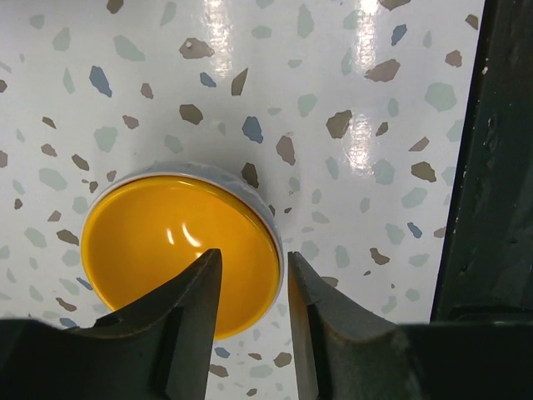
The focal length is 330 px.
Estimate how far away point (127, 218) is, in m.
0.191
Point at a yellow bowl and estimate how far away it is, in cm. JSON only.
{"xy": [152, 225], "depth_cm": 20.8}
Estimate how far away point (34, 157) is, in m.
0.231
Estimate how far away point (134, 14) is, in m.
0.191
